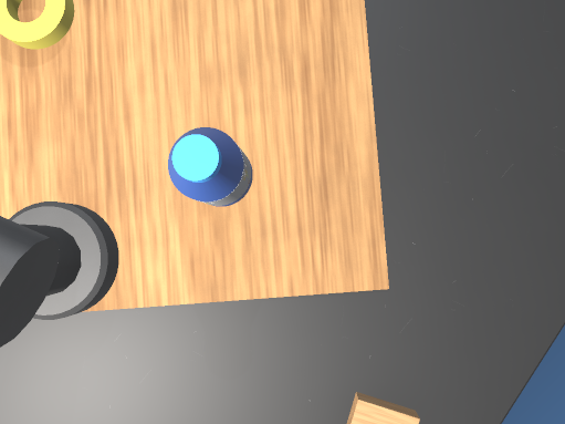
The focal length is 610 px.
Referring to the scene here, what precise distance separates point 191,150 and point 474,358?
27.9cm

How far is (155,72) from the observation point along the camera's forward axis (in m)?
0.507

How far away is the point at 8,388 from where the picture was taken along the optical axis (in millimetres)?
504

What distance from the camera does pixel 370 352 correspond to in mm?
490

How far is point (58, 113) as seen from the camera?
1.671 ft

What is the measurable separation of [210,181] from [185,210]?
0.102m

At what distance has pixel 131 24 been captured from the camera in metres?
0.509

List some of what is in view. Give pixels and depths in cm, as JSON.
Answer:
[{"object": "bottle", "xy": [210, 167], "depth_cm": 38.9}]

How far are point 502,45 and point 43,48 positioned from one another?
0.382m

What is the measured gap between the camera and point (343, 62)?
0.499 m

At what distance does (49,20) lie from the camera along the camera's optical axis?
1.619 feet

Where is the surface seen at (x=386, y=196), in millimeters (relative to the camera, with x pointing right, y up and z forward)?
(85, 13, 494)

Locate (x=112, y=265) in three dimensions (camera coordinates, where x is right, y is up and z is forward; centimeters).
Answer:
(-13.3, -4.1, 48.1)

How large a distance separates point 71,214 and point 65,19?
16.3 cm

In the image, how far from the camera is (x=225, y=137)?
419 millimetres
